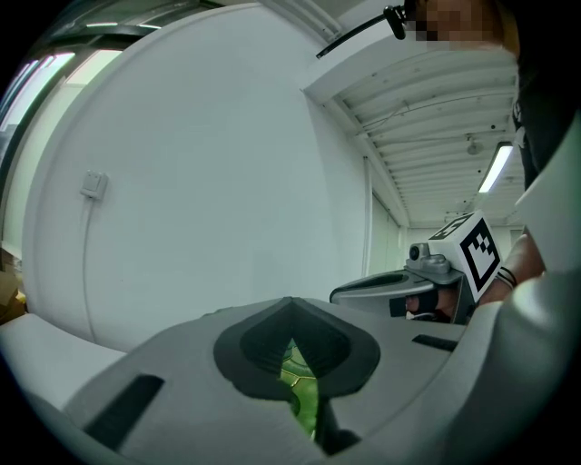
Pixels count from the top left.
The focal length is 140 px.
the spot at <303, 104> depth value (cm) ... 84.4
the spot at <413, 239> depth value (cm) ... 367.9
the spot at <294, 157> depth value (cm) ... 76.7
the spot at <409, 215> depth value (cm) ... 355.7
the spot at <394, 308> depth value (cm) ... 10.5
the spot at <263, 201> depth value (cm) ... 63.4
